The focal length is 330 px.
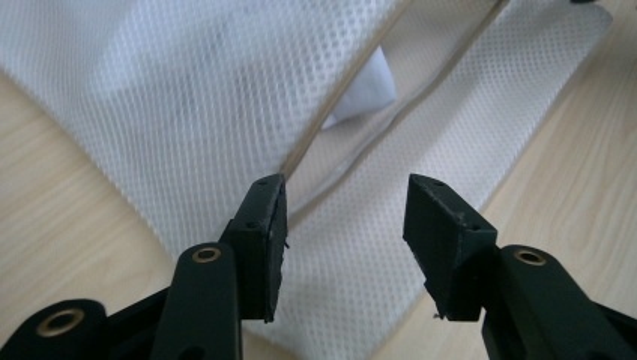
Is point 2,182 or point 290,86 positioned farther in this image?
point 2,182

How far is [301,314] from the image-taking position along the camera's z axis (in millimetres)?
154

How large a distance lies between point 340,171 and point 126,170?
117 mm

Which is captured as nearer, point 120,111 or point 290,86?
point 290,86

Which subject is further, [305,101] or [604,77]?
[604,77]

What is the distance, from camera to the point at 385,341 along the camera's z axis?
0.150 m

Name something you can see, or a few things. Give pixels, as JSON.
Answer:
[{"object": "mesh", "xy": [211, 90]}]

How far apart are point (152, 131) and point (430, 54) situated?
7.94 inches

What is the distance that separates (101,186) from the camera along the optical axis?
0.601 ft

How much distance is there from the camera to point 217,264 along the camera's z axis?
6.6 cm

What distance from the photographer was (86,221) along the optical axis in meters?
0.173

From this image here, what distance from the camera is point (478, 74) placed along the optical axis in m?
0.239

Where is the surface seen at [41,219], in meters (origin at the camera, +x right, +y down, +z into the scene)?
(-0.148, 0.021, 0.173)

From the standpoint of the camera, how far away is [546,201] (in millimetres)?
189

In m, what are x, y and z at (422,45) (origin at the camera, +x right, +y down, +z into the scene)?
(0.081, -0.105, 0.253)

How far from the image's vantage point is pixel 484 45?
0.255 m

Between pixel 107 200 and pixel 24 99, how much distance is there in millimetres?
105

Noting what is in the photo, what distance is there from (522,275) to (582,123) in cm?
21.7
